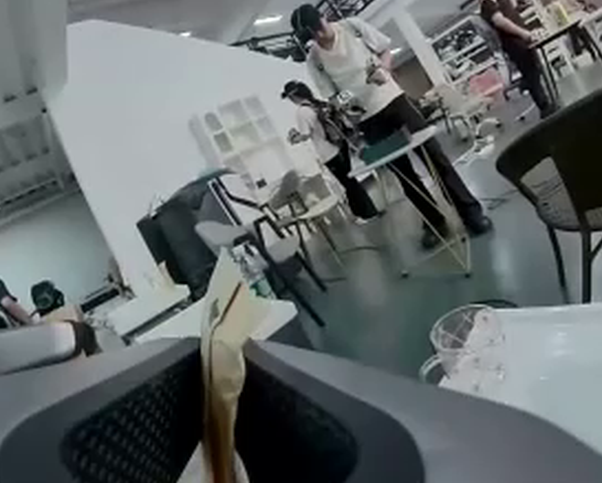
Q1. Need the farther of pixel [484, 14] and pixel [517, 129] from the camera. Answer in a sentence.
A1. I'd go with pixel [517, 129].

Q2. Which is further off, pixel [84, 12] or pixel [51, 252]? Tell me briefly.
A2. Probably pixel [84, 12].

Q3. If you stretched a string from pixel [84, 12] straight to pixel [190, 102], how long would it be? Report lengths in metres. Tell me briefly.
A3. 3.74 m or so.

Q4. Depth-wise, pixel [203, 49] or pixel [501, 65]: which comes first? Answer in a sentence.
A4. Pixel [501, 65] is closest.

